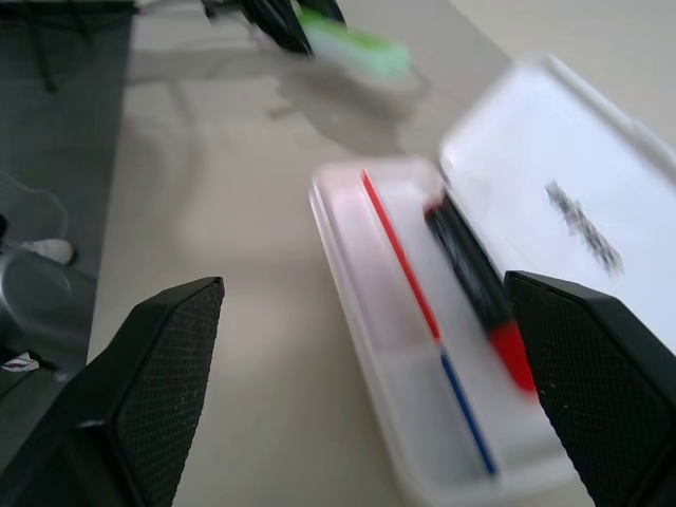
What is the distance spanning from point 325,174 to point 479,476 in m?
0.194

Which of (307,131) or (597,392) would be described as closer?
(597,392)

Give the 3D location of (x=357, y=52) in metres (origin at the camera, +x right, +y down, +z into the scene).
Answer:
(0.016, -0.130, 0.269)

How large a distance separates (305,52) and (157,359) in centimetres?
27.5

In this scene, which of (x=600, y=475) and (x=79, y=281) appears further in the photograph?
(x=79, y=281)

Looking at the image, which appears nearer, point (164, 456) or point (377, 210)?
point (164, 456)

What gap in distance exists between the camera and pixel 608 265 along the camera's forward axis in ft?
0.616

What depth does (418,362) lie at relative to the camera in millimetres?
208

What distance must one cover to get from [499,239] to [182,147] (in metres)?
0.229

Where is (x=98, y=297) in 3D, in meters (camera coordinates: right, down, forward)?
(-0.127, 0.024, 0.225)

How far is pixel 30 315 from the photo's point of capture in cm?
38.8

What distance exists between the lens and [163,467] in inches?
2.57

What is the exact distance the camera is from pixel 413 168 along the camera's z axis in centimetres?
29.0

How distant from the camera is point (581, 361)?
7.2 centimetres

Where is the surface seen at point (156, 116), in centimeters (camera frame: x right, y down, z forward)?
(-14.0, -10.9, 32.9)

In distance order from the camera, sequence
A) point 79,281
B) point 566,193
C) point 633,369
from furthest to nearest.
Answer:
point 79,281 → point 566,193 → point 633,369

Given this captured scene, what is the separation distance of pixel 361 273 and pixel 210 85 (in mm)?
229

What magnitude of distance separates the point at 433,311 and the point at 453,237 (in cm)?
4.5

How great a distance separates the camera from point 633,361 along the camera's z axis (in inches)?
2.41

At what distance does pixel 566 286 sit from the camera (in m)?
0.084

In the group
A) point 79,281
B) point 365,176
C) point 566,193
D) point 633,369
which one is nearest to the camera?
point 633,369

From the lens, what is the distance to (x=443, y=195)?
0.270 meters
